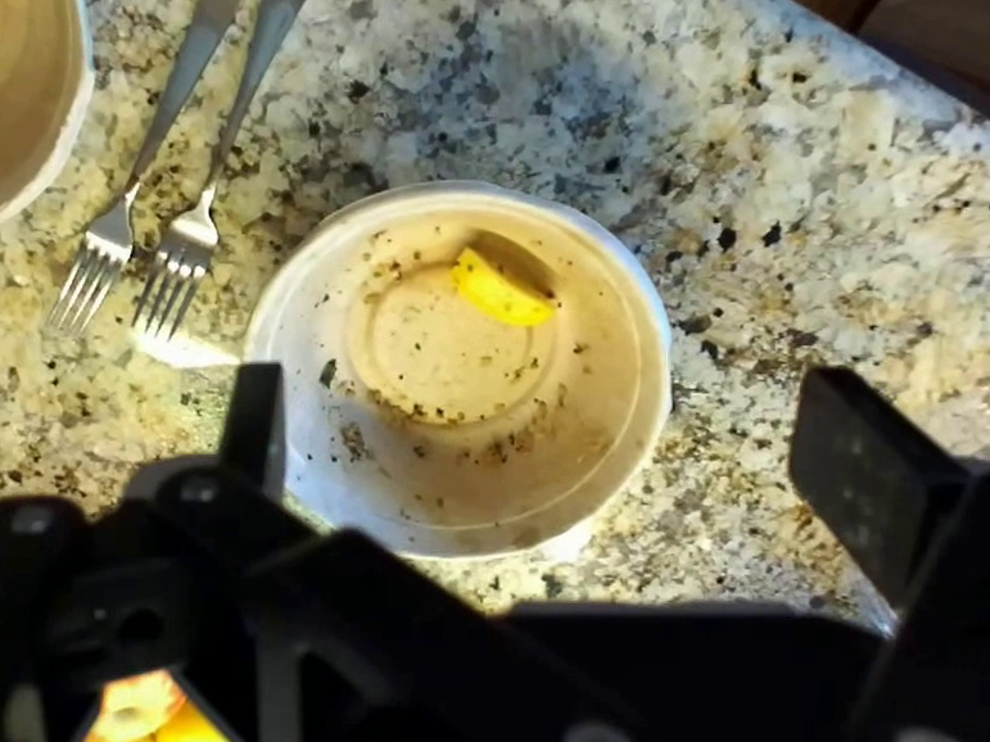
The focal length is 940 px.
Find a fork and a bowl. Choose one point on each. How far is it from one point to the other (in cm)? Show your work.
Fork: at (188, 245), depth ≈ 48.2 cm
Bowl: at (473, 421), depth ≈ 51.5 cm
Offset across the image ≈ 17.6 cm
Depth offset = 51.5 − 48.2 = 3.3 cm
Total distance = √(offset across the image² + depth offset²) = √(17.6² + 3.3²) = 17.9 cm
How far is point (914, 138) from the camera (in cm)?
44.1
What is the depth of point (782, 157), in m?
0.45
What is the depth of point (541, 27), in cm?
43.0
